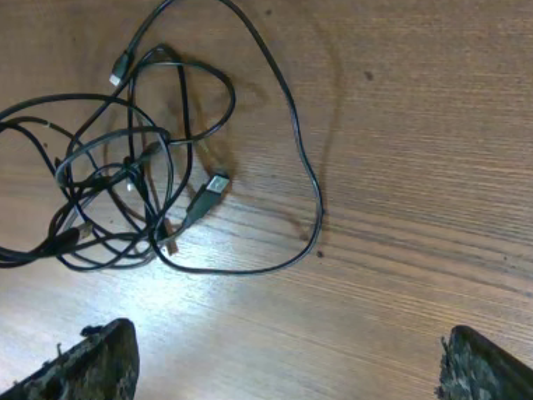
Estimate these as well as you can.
**Question:** Quick check: fingertips to the small connector at pixel (121,67), along the approach axis, how far?
**Answer:** 267 millimetres in the pointing direction.

**Question:** how much to move the arm left or right and up or down so it lines up with the small connector at pixel (121,67)
**Answer:** 131 millimetres left and 7 millimetres up in the end effector's frame.

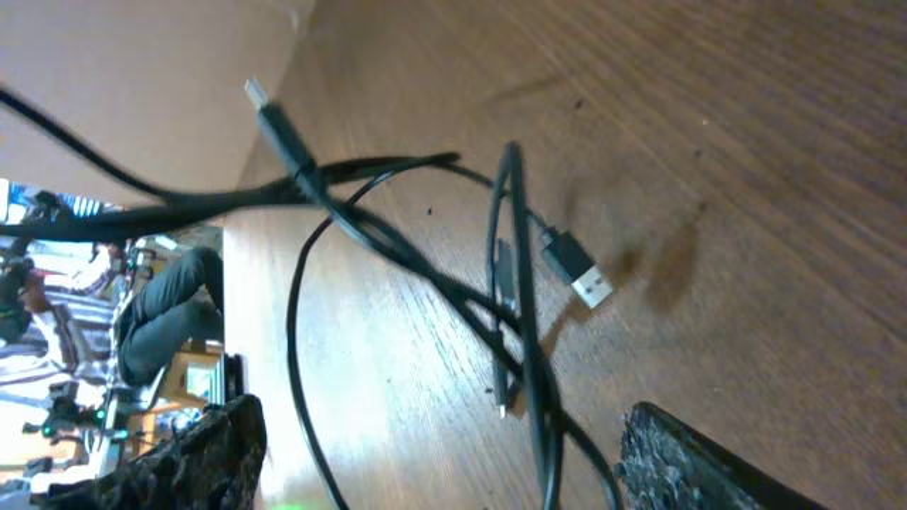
**Question:** Quick check: fingertips to the small connector at pixel (569,259), along the approach axis, how far?
**Answer:** 106 millimetres in the pointing direction.

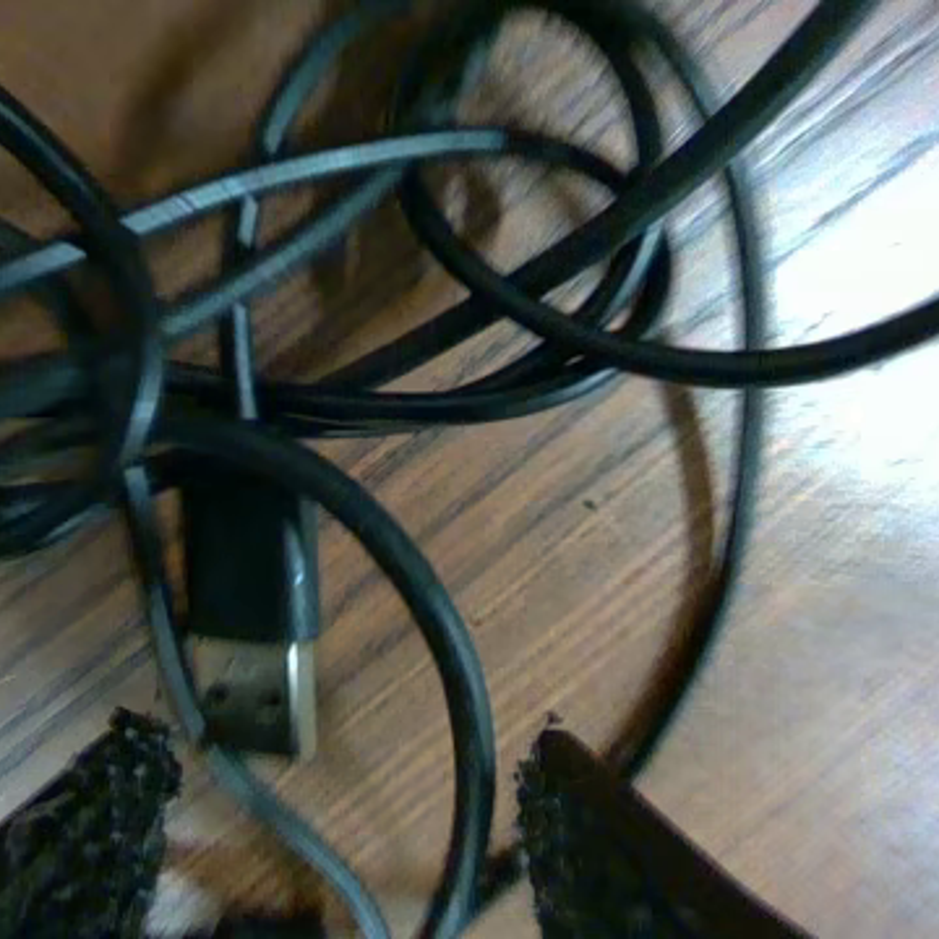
**Question:** Quick check: fingertips to the black USB plug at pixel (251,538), along the approach axis, how far?
**Answer:** 19 millimetres in the pointing direction.

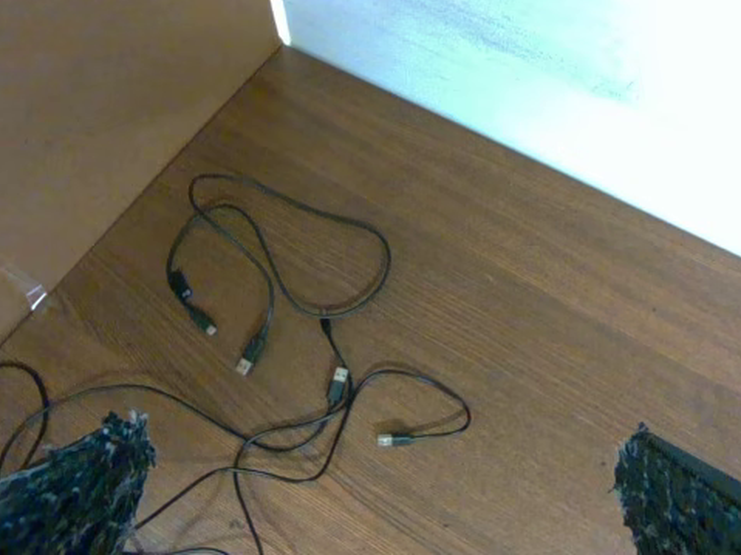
**Question:** Quick check: fingertips to the small connector at pixel (389,439), along the approach axis, how far?
**Answer:** 272 millimetres in the pointing direction.

